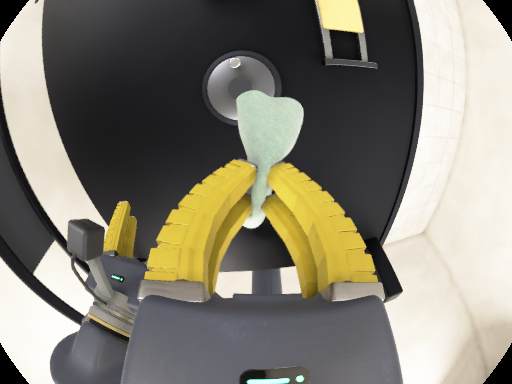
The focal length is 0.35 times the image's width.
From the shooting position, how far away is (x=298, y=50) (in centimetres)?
28.7

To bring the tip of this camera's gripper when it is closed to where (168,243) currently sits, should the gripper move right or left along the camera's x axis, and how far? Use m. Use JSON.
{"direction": "left", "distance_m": 0.040}

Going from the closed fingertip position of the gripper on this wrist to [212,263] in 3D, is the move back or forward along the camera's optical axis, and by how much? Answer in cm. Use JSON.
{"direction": "back", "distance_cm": 5.1}

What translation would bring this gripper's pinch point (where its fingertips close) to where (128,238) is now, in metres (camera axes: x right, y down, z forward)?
(-0.185, 0.071, 0.058)

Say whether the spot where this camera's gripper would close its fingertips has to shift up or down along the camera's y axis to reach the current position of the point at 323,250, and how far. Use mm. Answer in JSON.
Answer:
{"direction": "down", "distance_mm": 30}

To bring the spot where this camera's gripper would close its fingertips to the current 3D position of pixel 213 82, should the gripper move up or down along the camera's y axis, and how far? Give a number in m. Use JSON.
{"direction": "up", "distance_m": 0.220}

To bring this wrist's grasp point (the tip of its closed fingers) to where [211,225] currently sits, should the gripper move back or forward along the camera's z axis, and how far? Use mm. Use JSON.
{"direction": "back", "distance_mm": 66}

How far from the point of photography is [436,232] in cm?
154.1

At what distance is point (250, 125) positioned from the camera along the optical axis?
0.15 metres

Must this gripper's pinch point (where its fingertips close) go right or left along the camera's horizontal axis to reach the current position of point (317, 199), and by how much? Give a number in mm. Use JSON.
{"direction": "right", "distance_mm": 33}

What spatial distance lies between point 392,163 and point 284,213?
503 mm

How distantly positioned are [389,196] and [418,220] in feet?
6.98

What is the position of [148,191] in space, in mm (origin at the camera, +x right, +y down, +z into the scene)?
(-337, -2, 493)

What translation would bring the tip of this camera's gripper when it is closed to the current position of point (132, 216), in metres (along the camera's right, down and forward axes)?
(-0.204, 0.044, 0.095)

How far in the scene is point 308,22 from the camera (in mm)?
245

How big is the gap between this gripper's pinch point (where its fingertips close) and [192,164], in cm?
34.8

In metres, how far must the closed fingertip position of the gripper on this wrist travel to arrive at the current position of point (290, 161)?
0.31

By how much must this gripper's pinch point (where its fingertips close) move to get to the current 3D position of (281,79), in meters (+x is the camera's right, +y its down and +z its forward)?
(0.051, -0.235, 0.180)

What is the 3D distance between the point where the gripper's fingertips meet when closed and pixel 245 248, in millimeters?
533

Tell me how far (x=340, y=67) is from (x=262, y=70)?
179 millimetres
